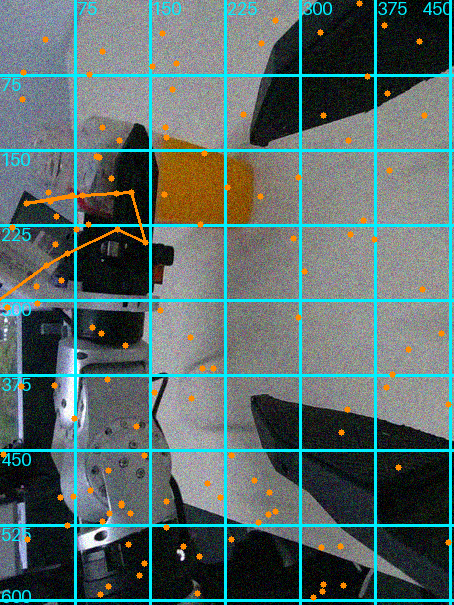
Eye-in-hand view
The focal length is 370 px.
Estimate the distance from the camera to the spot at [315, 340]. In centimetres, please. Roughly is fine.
25

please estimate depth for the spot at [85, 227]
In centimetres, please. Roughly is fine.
24

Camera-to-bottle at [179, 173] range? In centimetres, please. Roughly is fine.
25

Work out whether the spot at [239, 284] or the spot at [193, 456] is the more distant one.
spot at [193, 456]

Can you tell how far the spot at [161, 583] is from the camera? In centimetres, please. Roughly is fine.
22

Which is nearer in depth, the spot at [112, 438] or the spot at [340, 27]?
spot at [340, 27]

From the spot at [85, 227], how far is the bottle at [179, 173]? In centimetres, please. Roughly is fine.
7

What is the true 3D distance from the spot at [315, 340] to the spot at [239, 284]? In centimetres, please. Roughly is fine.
9

